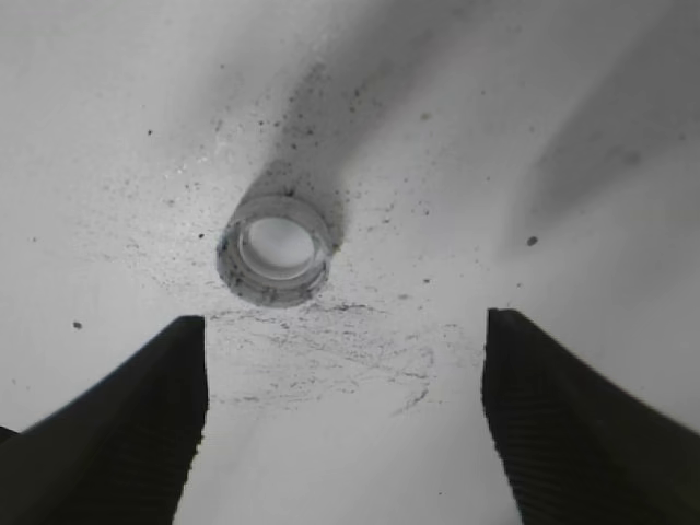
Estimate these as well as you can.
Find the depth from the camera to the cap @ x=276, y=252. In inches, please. roughly 5.8 inches
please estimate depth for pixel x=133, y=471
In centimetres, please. roughly 8.4 centimetres
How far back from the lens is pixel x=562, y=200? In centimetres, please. roughly 13.3 centimetres
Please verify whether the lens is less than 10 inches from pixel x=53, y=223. yes
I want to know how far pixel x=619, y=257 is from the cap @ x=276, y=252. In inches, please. roughly 3.6 inches
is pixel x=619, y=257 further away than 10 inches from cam no
